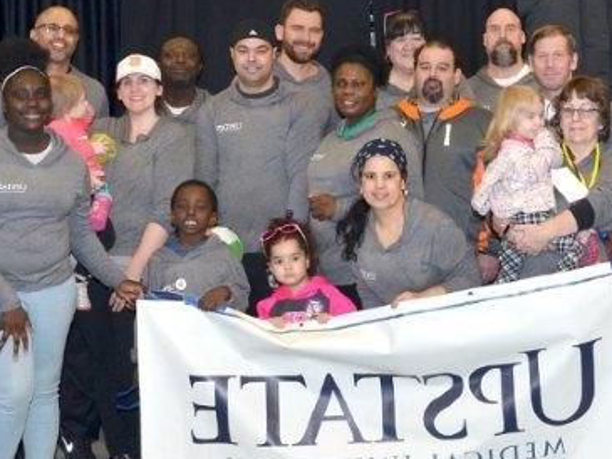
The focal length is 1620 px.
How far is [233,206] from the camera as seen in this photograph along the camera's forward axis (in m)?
6.41

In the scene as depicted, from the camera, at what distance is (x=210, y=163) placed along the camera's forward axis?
6.41 m

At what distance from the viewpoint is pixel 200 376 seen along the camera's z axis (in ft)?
18.1

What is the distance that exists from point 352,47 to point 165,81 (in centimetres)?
79

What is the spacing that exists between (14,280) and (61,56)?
1677 mm

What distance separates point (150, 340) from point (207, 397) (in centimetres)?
27

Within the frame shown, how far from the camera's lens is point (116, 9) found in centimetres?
829

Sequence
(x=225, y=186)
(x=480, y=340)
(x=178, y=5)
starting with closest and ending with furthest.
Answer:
1. (x=480, y=340)
2. (x=225, y=186)
3. (x=178, y=5)

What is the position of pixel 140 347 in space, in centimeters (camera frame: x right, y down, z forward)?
(-56, 40, 553)

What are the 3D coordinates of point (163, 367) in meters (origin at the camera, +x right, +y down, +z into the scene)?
(-0.48, 0.47, 5.54)

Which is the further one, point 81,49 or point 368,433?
point 81,49

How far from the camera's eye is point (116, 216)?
634 centimetres

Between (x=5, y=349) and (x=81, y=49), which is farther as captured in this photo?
(x=81, y=49)

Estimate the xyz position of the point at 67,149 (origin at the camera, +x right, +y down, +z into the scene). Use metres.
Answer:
(-0.82, -0.28, 5.64)

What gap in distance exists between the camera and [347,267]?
6.12m

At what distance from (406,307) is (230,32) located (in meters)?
3.05

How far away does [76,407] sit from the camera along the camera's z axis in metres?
6.87

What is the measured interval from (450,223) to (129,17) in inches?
118

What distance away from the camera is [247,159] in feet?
20.9

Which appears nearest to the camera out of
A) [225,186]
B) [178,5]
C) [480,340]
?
[480,340]

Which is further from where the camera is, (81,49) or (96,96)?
(81,49)

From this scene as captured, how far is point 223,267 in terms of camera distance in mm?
5888

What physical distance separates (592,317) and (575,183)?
471mm
